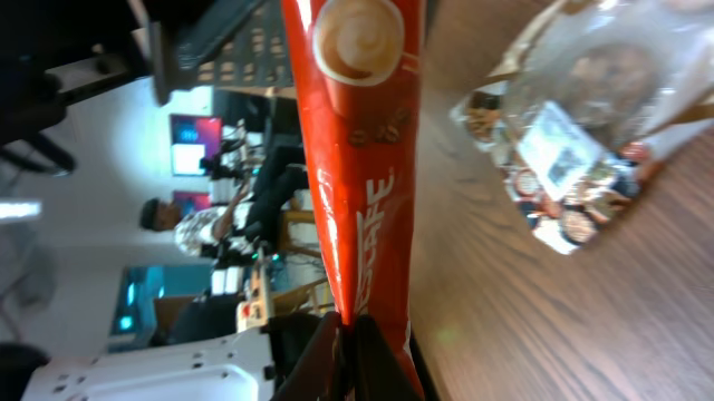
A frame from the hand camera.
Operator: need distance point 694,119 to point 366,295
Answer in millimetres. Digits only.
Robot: 196
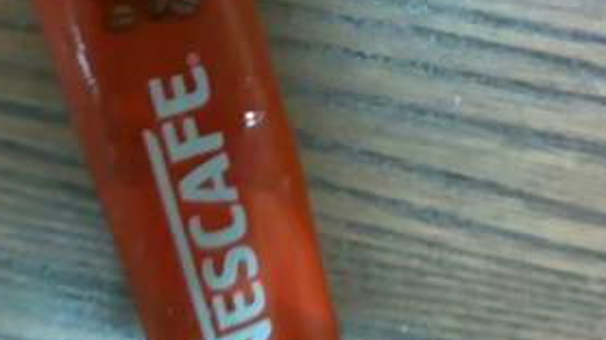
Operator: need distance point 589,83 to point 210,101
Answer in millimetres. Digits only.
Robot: 55
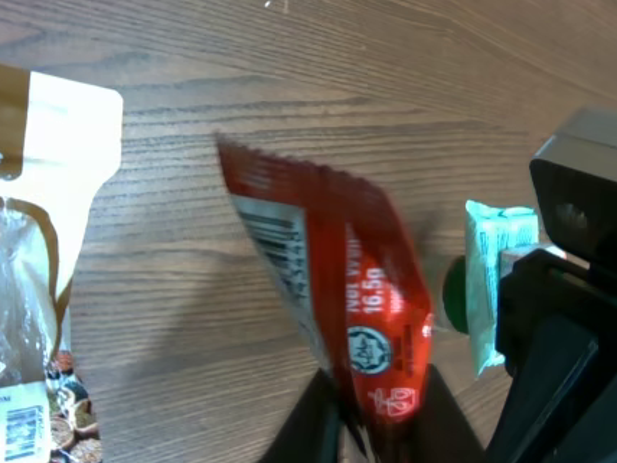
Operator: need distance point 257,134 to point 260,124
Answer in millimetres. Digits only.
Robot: 8
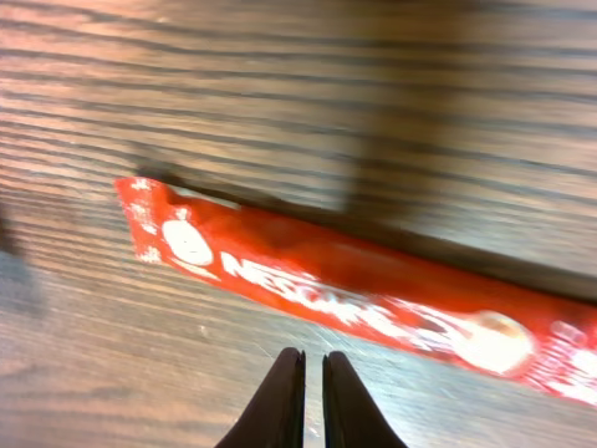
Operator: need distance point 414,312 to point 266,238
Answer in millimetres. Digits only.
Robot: 43
